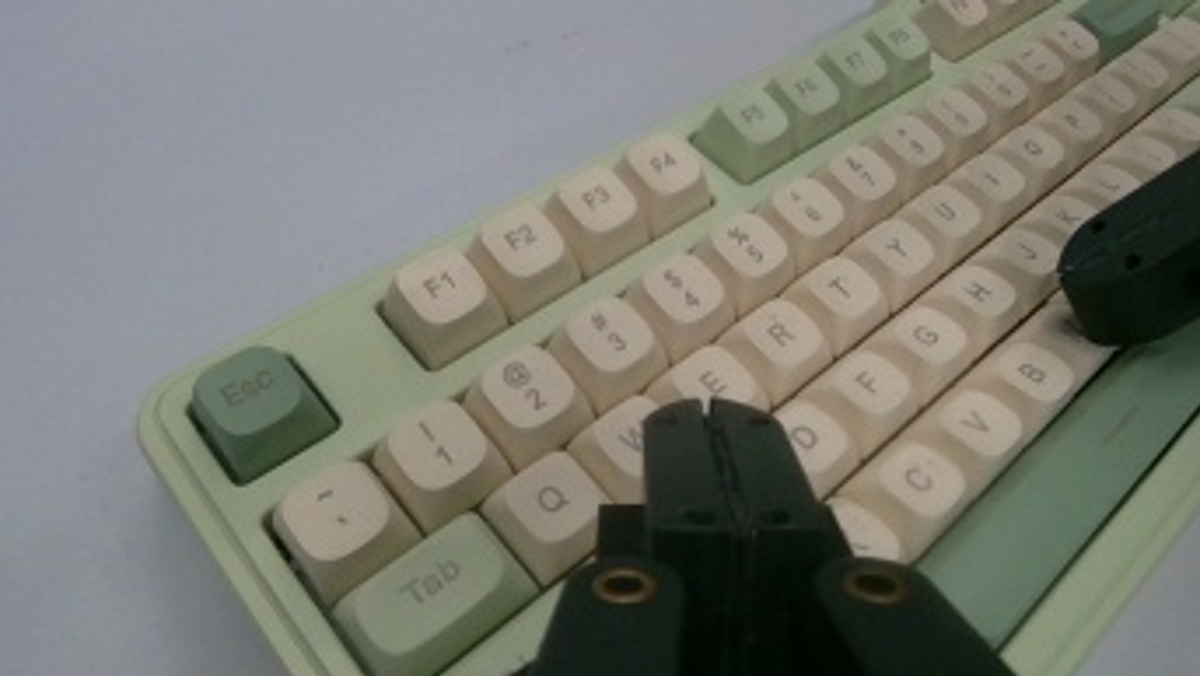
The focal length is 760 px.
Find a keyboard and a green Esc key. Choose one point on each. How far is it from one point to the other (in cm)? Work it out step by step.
Keyboard: pixel (788, 260), depth ≈ 15.9 cm
Green Esc key: pixel (264, 415), depth ≈ 12.5 cm
Offset in the image plane ≈ 9.9 cm
Depth offset = 15.9 − 12.5 = 3.4 cm
Total distance = √(offset in the image plane² + depth offset²) = √(9.9² + 3.4²) = 10.5 cm
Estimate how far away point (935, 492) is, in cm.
13.4
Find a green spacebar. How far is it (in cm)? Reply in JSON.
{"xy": [995, 565], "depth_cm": 12.9}
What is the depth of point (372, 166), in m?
0.22
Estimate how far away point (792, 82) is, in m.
0.18
